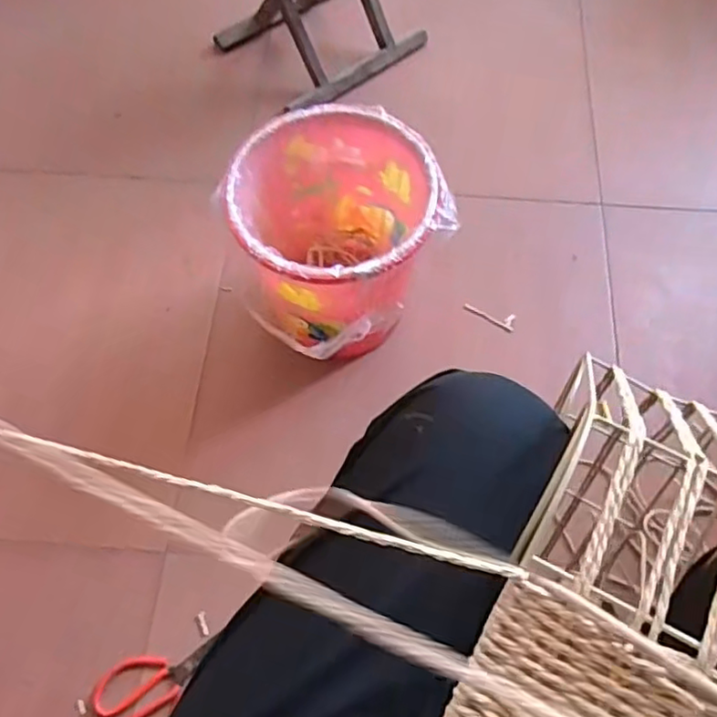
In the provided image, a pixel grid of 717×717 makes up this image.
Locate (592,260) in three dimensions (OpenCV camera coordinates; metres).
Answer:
(0.360, -0.151, 0.978)

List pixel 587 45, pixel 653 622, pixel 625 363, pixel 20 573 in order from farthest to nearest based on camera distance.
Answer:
pixel 587 45 → pixel 625 363 → pixel 20 573 → pixel 653 622

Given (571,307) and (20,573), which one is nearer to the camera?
(20,573)

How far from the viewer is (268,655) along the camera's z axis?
0.350 metres

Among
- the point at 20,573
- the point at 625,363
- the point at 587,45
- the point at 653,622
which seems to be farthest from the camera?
the point at 587,45

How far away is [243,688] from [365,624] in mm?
151

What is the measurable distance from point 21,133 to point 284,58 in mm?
981

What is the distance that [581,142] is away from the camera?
1097mm

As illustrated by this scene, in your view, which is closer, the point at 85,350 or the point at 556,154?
the point at 85,350

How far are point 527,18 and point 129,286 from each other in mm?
816

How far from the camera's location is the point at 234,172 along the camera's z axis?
0.735 m

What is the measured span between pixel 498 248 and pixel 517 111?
0.323 metres

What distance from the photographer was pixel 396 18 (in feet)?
3.747

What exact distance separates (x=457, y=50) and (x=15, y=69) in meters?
1.192

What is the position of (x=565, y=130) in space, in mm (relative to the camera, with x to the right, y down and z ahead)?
(363, -400, 1118)

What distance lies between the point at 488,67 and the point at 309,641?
1.096 metres

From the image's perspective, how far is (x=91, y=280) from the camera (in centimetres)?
98.8

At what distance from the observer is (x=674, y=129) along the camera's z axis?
3.628ft

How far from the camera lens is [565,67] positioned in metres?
1.109

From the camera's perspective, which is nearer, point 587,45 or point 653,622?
point 653,622

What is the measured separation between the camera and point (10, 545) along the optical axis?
74.3 centimetres

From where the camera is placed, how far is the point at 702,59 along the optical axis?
1.213 metres

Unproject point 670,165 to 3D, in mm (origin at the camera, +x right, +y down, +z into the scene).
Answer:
(527, -325, 1072)
